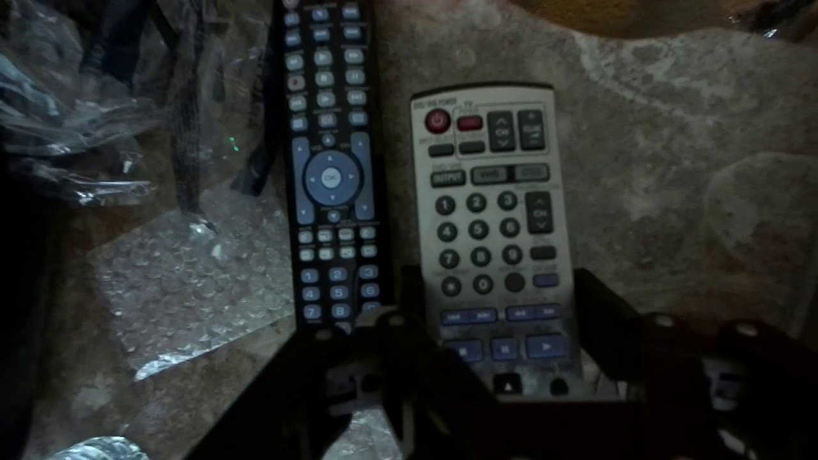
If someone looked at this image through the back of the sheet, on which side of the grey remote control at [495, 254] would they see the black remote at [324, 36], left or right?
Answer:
right
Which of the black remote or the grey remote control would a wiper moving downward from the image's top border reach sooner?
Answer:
the black remote
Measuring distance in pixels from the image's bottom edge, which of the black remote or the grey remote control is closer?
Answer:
the grey remote control
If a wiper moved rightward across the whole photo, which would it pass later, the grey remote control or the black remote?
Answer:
the grey remote control
